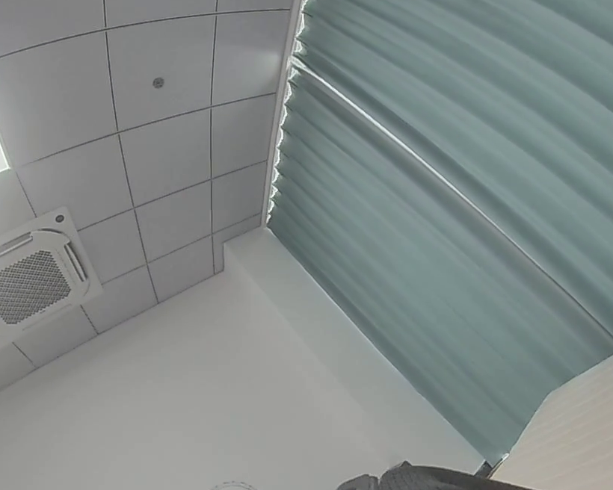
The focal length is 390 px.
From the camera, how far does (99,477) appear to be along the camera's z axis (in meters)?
2.512

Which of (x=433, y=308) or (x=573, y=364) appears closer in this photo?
(x=573, y=364)

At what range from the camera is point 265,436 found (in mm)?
2826

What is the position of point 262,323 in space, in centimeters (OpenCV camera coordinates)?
(-39.8, 68.7, 342.0)

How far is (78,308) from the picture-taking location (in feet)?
9.315

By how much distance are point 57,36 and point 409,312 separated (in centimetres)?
257.7

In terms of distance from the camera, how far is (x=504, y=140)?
1.593 m

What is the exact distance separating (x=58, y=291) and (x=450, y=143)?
2.719 meters

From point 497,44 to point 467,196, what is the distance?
0.754 m

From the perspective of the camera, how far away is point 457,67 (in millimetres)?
1642

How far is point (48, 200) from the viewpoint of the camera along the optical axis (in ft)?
6.932

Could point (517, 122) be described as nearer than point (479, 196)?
Yes

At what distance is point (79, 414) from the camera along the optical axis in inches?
109.47

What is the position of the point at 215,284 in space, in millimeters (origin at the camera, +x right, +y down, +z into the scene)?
(-860, 359, 3643)

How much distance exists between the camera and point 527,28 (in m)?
1.311

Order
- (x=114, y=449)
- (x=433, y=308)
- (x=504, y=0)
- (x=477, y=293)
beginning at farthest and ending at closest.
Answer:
1. (x=114, y=449)
2. (x=433, y=308)
3. (x=477, y=293)
4. (x=504, y=0)

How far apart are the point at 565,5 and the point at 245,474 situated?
3375 mm

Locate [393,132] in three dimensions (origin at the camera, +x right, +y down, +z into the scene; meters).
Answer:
(0.473, -0.635, 2.103)

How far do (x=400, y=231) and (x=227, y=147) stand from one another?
1374 millimetres

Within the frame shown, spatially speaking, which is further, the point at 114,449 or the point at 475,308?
the point at 114,449

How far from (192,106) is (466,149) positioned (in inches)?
64.62

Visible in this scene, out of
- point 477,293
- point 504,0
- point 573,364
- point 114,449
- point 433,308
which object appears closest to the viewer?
point 504,0

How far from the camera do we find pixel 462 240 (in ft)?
6.570
